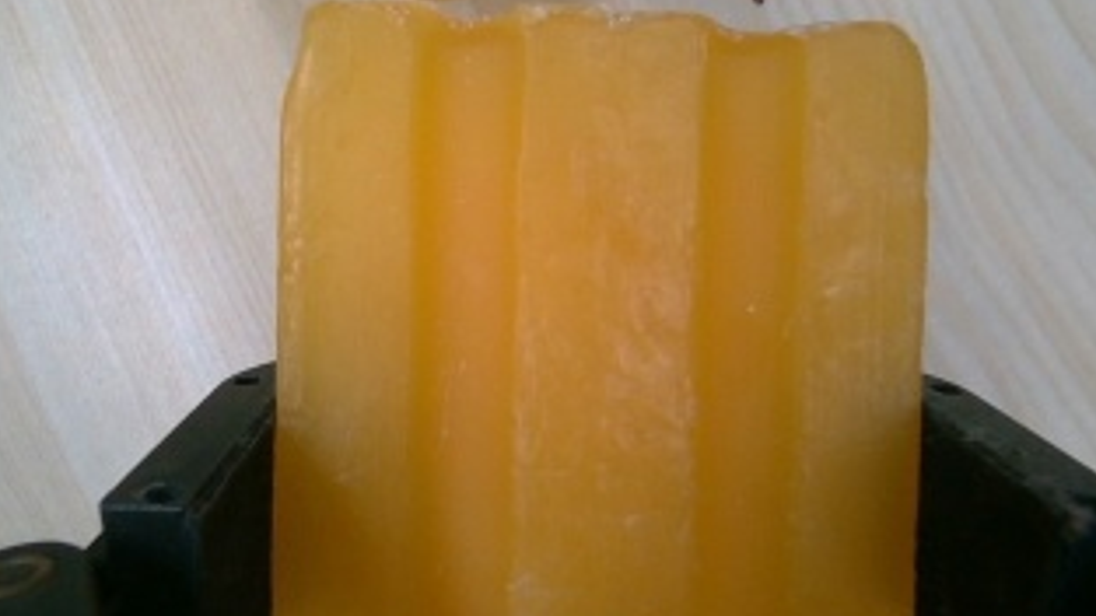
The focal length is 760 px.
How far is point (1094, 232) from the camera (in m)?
0.17
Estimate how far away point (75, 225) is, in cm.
16.6
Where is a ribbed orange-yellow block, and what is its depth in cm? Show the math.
Location: (597, 428)
Endpoints: (281, 383), (914, 398)
Size in the image = √((914 − 281)² + (398 − 383)²) = 633 px
Physical size ≈ 6.6 cm
Depth = focal length × physical size ÷ size in the image = 760 × 6.6 ÷ 633 = 7.9 cm
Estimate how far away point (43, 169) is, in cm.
16.6
